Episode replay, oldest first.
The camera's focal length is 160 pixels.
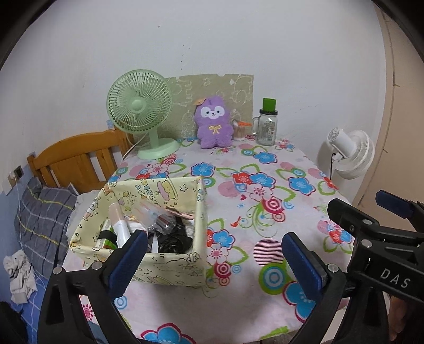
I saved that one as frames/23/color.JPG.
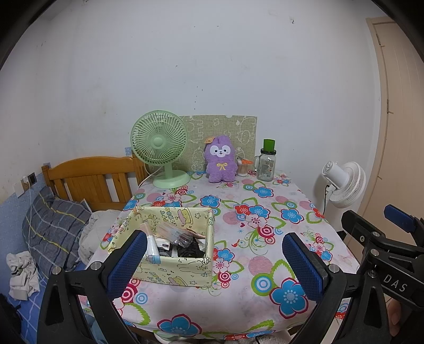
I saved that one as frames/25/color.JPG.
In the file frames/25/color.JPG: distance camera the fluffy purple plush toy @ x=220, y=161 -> 69.7 cm.
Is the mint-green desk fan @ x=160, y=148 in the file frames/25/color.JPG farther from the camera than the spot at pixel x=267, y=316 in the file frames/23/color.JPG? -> Yes.
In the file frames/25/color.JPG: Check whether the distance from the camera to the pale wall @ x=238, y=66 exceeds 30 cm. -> Yes.
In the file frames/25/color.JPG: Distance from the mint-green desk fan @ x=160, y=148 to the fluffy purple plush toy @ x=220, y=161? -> 26.5 cm.
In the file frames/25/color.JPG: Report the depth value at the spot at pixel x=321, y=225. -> 42.3 cm.
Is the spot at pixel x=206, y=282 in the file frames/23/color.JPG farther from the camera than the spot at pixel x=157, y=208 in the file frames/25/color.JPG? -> No.
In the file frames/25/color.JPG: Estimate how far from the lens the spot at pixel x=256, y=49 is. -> 56.9 cm.
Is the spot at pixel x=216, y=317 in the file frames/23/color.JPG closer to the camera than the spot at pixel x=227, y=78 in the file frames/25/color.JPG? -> Yes.
